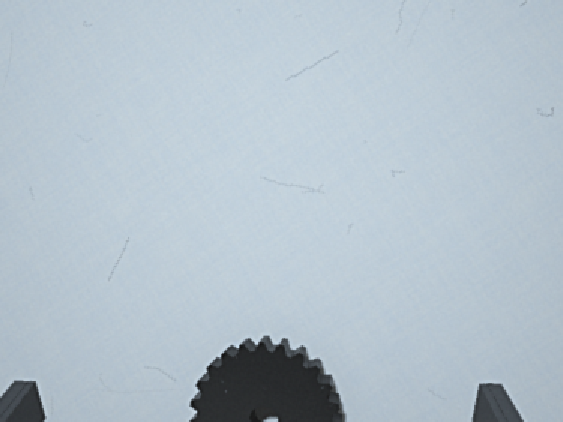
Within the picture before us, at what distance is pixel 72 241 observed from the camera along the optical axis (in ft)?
0.555

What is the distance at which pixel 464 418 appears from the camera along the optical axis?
0.472ft

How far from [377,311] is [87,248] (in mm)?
112

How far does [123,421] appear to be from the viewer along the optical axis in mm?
163

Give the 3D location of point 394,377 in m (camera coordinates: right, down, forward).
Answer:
(0.039, 0.058, 0.148)

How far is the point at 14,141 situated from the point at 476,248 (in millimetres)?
182

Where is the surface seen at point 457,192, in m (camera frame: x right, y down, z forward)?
(0.061, -0.006, 0.147)

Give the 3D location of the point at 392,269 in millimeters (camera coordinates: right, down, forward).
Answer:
(39, 21, 150)

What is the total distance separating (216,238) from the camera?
0.525ft

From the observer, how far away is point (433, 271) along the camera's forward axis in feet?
0.483

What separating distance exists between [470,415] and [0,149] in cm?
20.3

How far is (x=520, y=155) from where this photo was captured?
0.144 metres

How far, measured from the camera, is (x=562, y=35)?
14.4 centimetres

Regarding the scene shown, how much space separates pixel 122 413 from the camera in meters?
0.163

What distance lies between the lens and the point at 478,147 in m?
0.147
